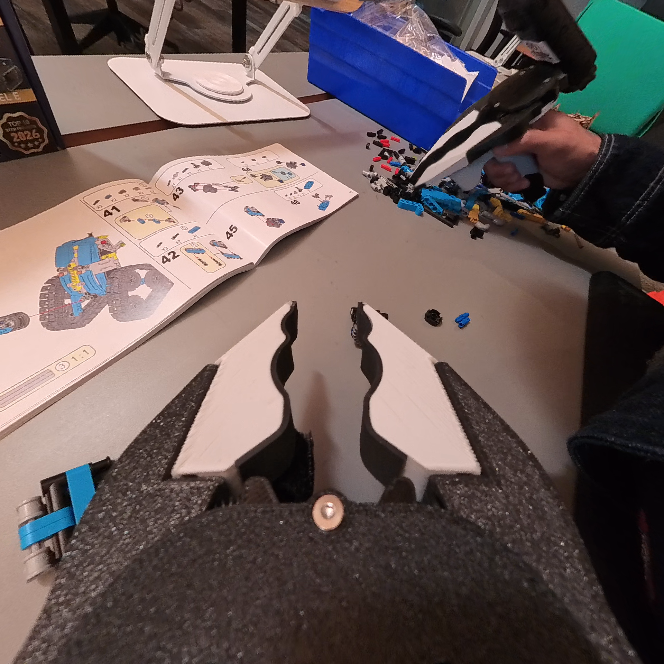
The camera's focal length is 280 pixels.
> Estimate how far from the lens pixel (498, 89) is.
Seen from the camera, pixel (498, 89) lies at a depth of 0.319 meters.
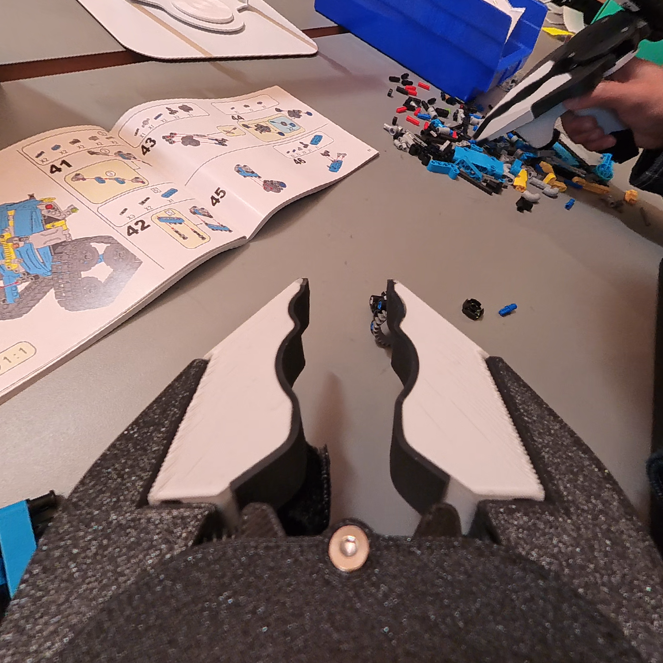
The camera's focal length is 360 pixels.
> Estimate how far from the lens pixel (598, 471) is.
Seen from the camera, pixel (598, 471) lies at a depth of 0.064 meters.
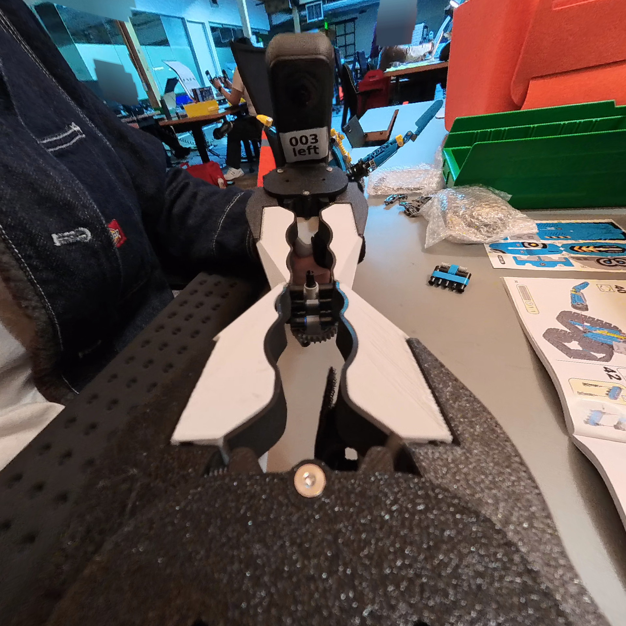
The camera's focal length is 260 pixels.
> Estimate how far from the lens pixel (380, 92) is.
Seen from the camera, pixel (380, 92) lies at a depth of 2.446 meters.
